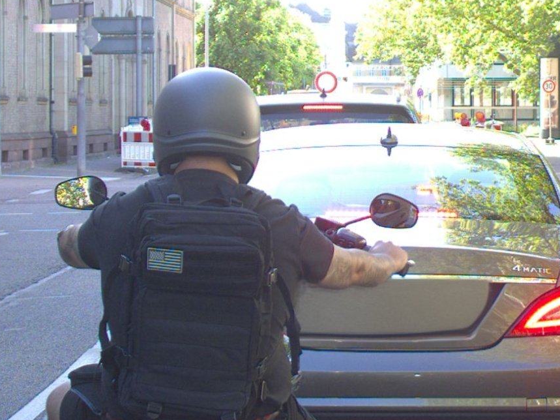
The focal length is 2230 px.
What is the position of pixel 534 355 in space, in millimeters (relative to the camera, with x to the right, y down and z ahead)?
(903, 515, 7918)

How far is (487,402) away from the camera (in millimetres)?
7852

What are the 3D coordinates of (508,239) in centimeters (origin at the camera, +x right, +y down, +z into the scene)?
(84, 11, 817)

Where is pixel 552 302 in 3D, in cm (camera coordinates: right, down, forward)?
(97, 33, 797)

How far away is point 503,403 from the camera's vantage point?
7.87 metres

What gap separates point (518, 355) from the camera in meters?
7.93

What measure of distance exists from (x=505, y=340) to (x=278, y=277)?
310 cm

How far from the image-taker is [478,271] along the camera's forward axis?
7.99 m

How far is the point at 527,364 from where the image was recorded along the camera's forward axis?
25.8 feet

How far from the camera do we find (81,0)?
61.0 metres

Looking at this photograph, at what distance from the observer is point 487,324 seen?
7.95 meters

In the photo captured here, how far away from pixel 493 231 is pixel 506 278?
0.25 meters

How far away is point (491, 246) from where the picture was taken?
314 inches

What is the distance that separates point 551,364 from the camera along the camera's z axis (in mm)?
7953

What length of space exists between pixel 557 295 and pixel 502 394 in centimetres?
42
